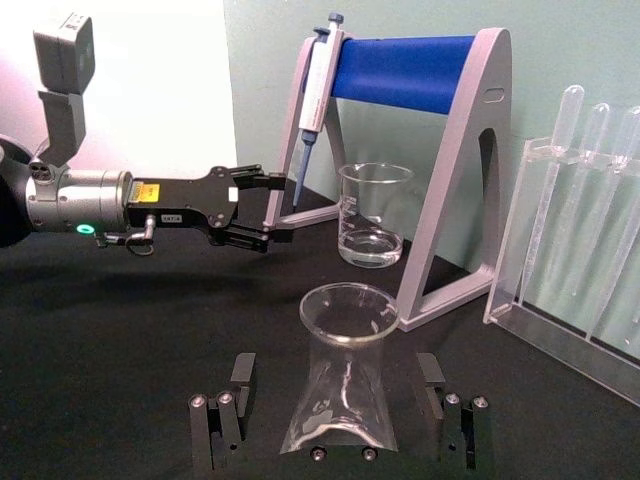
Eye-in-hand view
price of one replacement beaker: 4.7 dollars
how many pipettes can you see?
there's one pipette.
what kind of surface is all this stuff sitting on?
it's all on a black surface.
depth of the point at (x=504, y=97) relative to the flask near (x=345, y=380), how much more
About 17.4 centimetres.
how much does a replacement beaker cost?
a replacement beaker costs 4.7 dollars.
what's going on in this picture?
a robot arm with a black gripper is next to a pipette on a stand, with glassware and a rack of tubes nearby and another gripper's fingers at the bottom edge.
